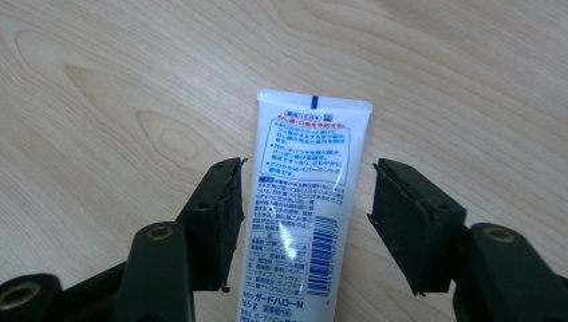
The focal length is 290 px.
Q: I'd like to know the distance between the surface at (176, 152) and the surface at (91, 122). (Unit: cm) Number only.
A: 5.4
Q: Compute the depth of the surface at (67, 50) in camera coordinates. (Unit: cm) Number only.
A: 17.7
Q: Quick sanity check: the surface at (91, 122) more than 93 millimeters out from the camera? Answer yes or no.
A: Yes.
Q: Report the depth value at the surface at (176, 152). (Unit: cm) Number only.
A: 16.1
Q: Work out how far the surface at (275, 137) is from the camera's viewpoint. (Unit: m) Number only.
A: 0.146
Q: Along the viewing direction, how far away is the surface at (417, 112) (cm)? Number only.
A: 15.8
